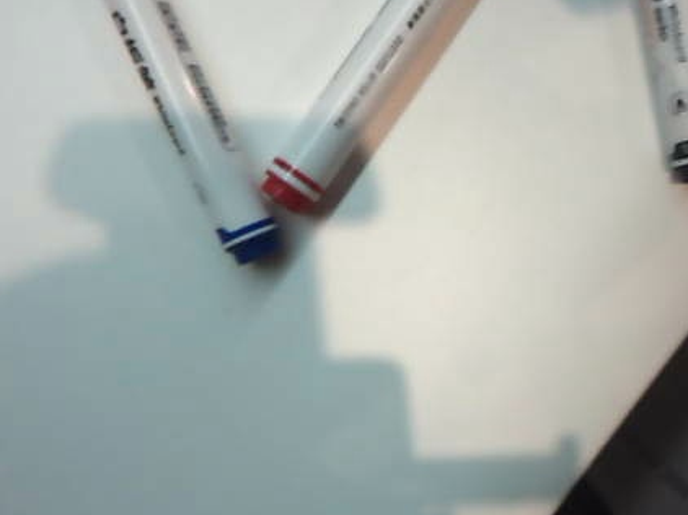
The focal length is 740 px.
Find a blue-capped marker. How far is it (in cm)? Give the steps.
Location: (145, 22)
Endpoints: (146, 87), (198, 62)
Size in the image = √((198 − 146)² + (87 − 62)²) = 58 px
Actual size ≈ 1.5 cm
Distance from the camera = focal length × actual size ÷ size in the image = 740 × 1.5 ÷ 58 = 19.1 cm
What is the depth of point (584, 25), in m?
0.218
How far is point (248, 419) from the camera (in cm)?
21.6
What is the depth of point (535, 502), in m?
0.228
